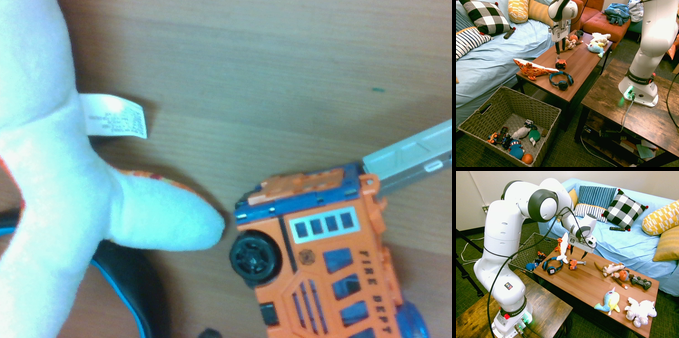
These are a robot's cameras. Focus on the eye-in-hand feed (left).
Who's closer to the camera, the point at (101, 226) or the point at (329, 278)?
The point at (329, 278).
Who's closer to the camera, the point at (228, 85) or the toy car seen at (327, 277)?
The toy car seen at (327, 277).
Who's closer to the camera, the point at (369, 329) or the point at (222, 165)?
The point at (369, 329).
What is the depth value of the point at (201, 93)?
Roughly 0.251 m.
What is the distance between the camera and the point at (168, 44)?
Roughly 0.251 m.
